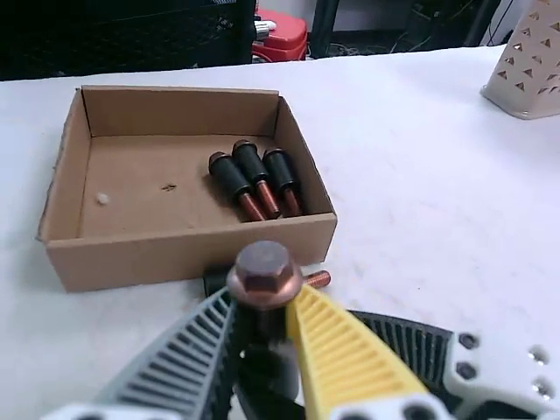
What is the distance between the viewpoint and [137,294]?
0.258m

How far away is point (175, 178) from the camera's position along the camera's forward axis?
0.345 meters

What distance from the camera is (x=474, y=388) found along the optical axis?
0.114 meters

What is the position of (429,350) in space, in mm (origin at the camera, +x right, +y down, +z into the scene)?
(49, 46, 130)

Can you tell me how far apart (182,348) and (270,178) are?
24.9cm

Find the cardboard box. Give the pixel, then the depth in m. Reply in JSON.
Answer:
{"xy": [175, 252], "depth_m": 0.247}

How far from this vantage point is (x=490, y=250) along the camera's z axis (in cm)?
32.2

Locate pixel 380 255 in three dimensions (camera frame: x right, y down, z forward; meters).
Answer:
(0.076, 0.034, 0.299)

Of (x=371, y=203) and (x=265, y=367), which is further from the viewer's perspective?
(x=371, y=203)

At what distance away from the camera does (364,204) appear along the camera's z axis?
1.138 feet

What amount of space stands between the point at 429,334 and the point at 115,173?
29.0 cm

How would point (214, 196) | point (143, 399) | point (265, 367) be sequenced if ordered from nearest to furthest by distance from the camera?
point (143, 399) < point (265, 367) < point (214, 196)

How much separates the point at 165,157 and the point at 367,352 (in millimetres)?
312

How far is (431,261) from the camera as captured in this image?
0.990ft

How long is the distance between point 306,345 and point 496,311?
0.755 feet

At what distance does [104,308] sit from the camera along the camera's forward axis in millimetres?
249

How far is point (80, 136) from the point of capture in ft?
1.083

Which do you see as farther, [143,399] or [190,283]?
[190,283]

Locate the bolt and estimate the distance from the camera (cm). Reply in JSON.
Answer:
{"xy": [264, 275], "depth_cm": 11.3}
